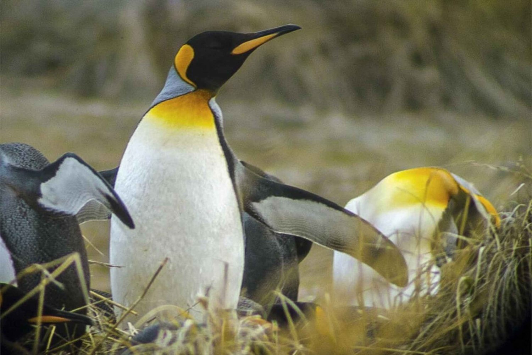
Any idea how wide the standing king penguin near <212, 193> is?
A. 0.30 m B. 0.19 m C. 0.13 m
A

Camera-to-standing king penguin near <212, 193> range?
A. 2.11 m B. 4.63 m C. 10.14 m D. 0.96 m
A

